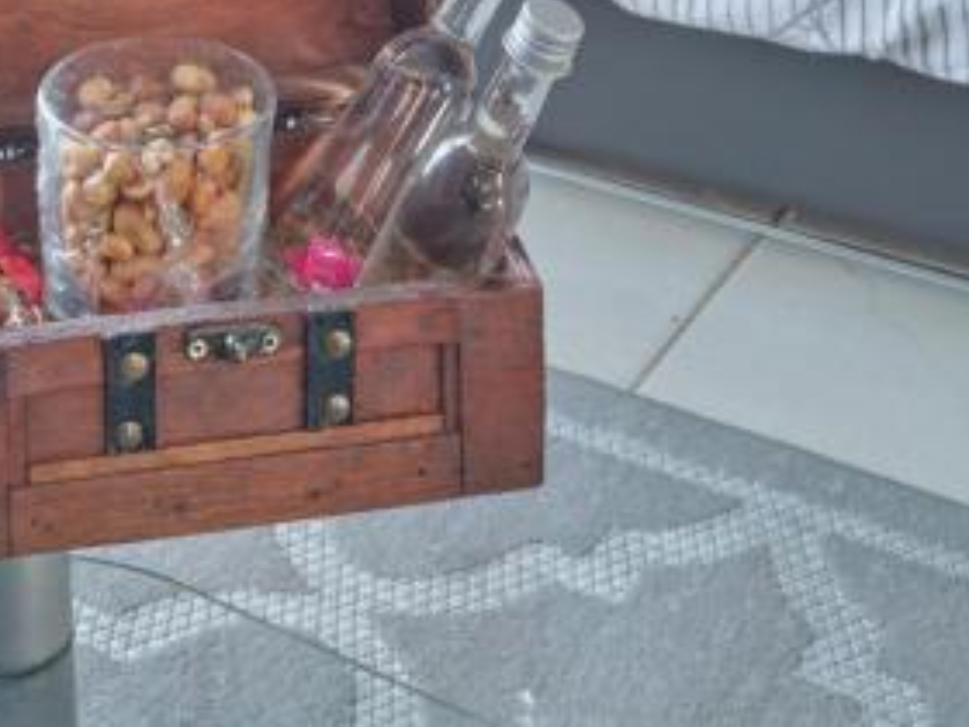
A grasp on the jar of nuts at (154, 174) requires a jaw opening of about 0.076 m.
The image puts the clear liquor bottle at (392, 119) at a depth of 1.117 m.
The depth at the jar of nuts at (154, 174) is 1.053 m.
